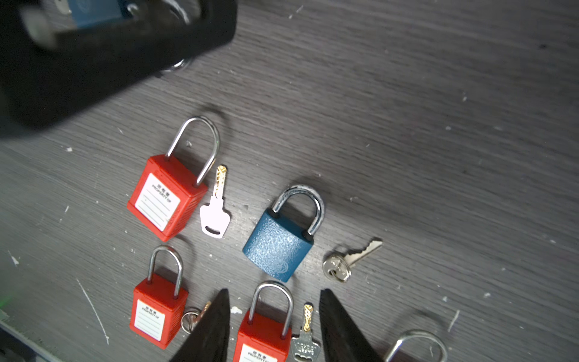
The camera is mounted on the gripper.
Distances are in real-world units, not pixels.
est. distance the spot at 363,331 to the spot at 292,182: 4 in
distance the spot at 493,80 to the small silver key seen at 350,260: 5 in
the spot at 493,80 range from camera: 4 in
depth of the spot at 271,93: 5 in
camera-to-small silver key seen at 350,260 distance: 5 in
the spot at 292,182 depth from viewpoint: 5 in
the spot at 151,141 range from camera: 6 in
